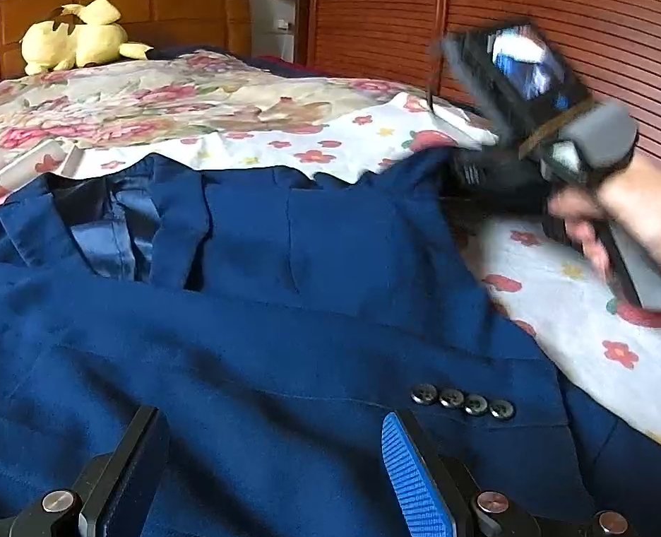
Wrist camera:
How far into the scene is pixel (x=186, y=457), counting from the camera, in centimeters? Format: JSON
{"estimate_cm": 14.1}
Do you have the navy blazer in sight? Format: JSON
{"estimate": true}
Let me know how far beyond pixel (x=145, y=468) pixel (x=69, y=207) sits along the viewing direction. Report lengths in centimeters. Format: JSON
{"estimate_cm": 19.9}
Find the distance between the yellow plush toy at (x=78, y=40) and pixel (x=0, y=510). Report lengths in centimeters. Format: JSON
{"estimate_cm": 140.2}
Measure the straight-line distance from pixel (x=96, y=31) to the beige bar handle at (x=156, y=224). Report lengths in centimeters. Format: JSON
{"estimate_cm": null}
